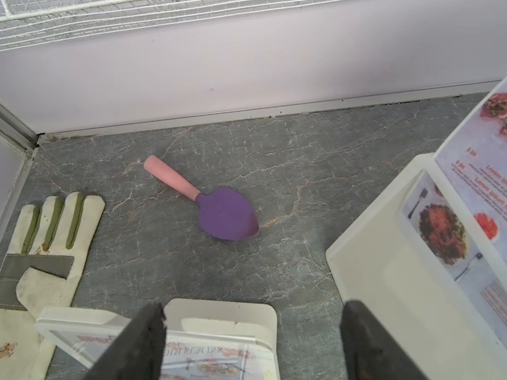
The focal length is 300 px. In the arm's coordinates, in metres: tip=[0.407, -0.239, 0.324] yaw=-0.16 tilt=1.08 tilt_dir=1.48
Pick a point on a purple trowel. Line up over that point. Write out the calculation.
Purple trowel: at (226, 212)
Where the gripper would land: (265, 343)
Offset right in the image ≈ -0.064 m
Offset up in the image ≈ 0.172 m
Image right, in the arm's axes = (cos(yaw), sin(yaw)) = (cos(-0.16), sin(-0.16)) = (0.987, -0.159)
Image up, in the arm's axes = (-sin(yaw), cos(yaw)) = (0.159, 0.987)
Move = offset right · image right + offset up · image up = -0.064 · (0.987, -0.159) + 0.172 · (0.159, 0.987) = (-0.036, 0.180) m
New position = tip + move = (0.407, -0.239) + (-0.036, 0.180) = (0.371, -0.059) m
Distance to move = √((-0.036)² + 0.180²) = 0.184 m
Lined up before moving (within 0.02 m)? 0.184 ≥ 0.02, so no
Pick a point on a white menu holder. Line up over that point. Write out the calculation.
White menu holder: at (220, 376)
Where the gripper would land: (265, 343)
Offset right in the image ≈ -0.038 m
Offset up in the image ≈ -0.015 m
Image right, in the arm's axes = (cos(yaw), sin(yaw)) = (cos(-0.16), sin(-0.16)) = (0.987, -0.159)
Image up, in the arm's axes = (-sin(yaw), cos(yaw)) = (0.159, 0.987)
Move = offset right · image right + offset up · image up = -0.038 · (0.987, -0.159) + (-0.015) · (0.159, 0.987) = (-0.040, -0.009) m
New position = tip + move = (0.407, -0.239) + (-0.040, -0.009) = (0.367, -0.248) m
Distance to move = √((-0.040)² + (-0.009)²) = 0.041 m
Lined up before moving (within 0.02 m)? 0.041 ≥ 0.02, so no
